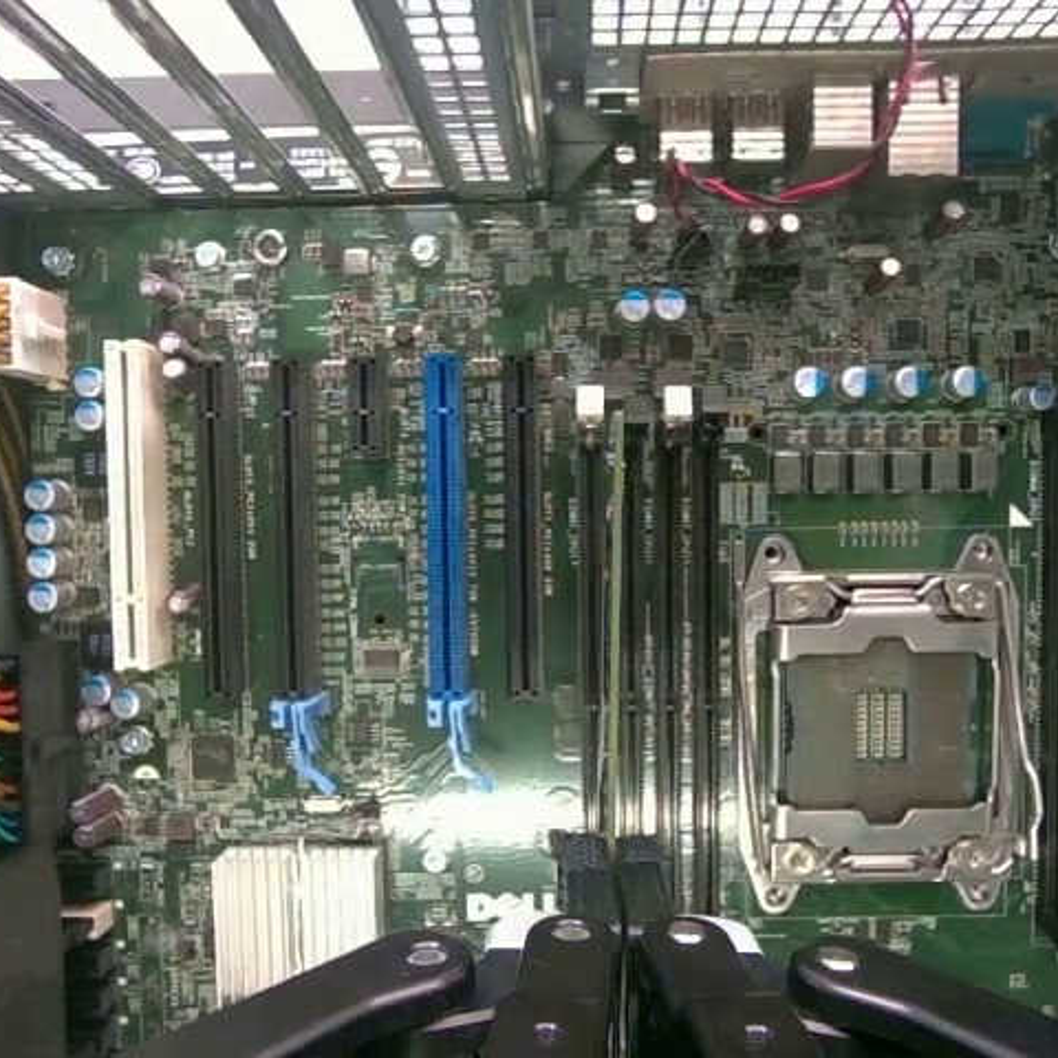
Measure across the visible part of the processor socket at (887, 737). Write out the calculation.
Physical span ~ 8.3 cm
Endpoints: (886, 575), (889, 881)
Apparent span = sqrt((889 - 886)**2 + (881 - 575)**2) = 306 px
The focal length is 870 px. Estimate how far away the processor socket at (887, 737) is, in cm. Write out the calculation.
Depth = focal length * physical span / apparent span = 870 * 8.3 / 306 = 23.6 cm
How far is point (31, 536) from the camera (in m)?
0.23
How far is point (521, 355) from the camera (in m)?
0.22
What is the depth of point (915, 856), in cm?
23.3
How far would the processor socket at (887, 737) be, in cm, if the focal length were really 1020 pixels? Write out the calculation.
Depth = focal length * physical span / apparent span = 1020 * 8.3 / 306 = 27.7 cm
